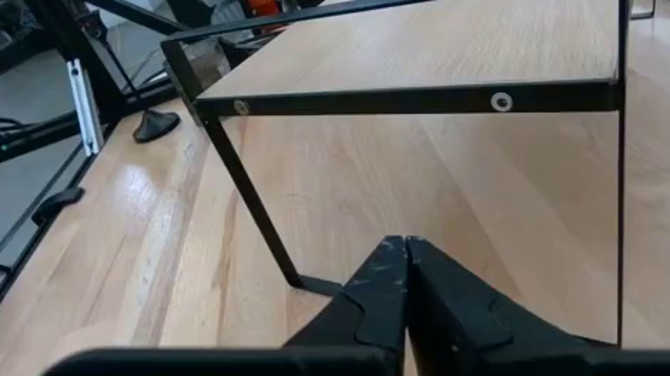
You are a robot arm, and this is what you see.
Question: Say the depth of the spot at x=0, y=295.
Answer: Around 45.7 cm.

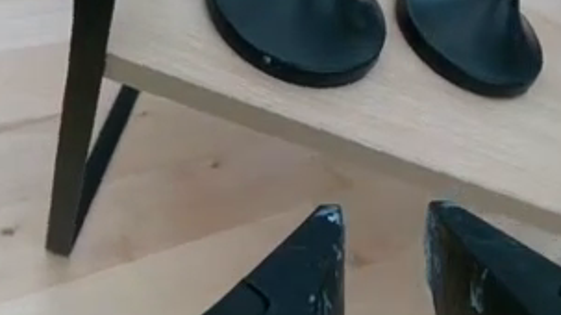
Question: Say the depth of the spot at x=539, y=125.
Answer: Around 23.7 cm.

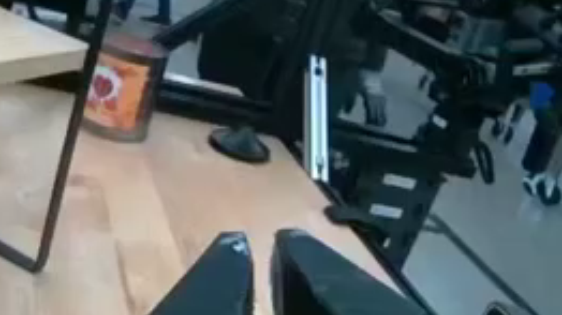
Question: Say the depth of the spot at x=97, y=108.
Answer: Around 65.6 cm.

